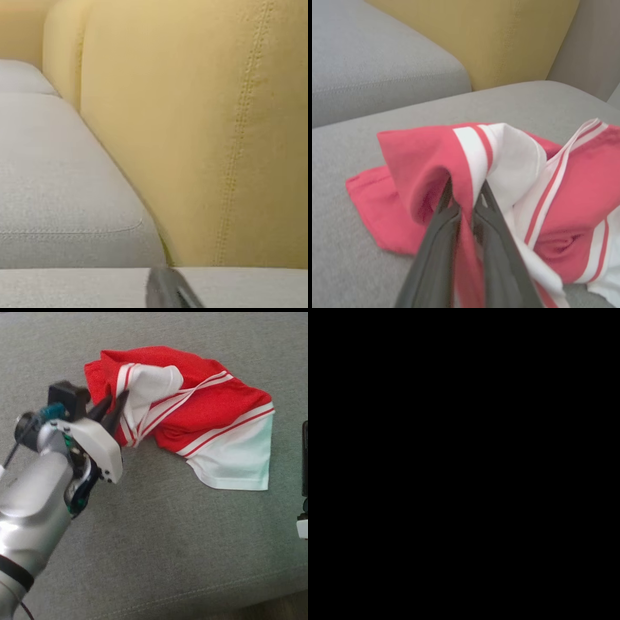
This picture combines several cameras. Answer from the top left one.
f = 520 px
[request] Length of the straight line joining point (124, 36) and the yellow backrest at pixel (288, 96)? Tell me briefly.
[reply] Point (124, 36) and the yellow backrest at pixel (288, 96) are 536 mm apart.
[request] how far away is the yellow backrest at pixel (288, 96) from the camera in this shot
Tell me briefly.
[reply] The distance between the lens and the yellow backrest at pixel (288, 96) is 602 mm.
[request] Guess how far point (252, 255) is from the lens. Tell me briefly.
[reply] Along the camera's viewing axis, point (252, 255) is 643 mm out.
[request] Next: point (124, 36) or point (267, 219), which is closer to the camera? Tell me briefly.
[reply] Depth-wise, of point (124, 36) and point (267, 219), the nearer is point (267, 219).
